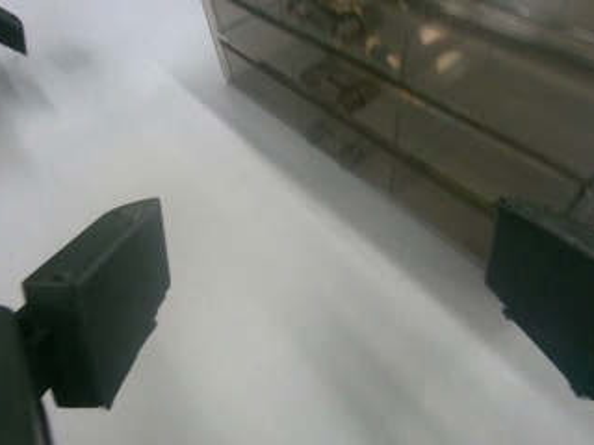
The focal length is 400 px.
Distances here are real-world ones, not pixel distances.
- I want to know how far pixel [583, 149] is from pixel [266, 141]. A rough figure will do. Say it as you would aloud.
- seventeen centimetres
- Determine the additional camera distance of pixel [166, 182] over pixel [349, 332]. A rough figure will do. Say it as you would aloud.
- seven centimetres
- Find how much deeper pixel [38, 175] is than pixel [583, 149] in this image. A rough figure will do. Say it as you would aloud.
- fourteen centimetres
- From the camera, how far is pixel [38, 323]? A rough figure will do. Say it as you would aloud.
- seven centimetres
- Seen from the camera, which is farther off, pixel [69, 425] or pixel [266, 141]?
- pixel [266, 141]
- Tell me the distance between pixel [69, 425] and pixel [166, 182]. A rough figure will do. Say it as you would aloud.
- thirteen centimetres
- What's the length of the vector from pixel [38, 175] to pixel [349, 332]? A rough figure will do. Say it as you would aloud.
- twenty-two centimetres
